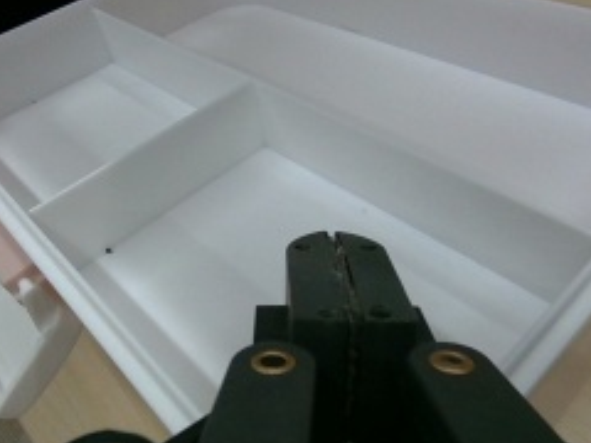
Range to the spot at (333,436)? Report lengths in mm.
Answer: 77 mm.
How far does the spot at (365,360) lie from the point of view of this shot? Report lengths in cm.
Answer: 7.6 cm.
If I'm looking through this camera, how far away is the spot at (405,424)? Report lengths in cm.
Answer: 7.5 cm.
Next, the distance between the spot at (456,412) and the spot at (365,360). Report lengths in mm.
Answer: 17 mm.
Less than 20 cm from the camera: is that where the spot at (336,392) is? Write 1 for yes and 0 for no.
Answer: 1
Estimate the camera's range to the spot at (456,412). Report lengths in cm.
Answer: 6.1 cm.
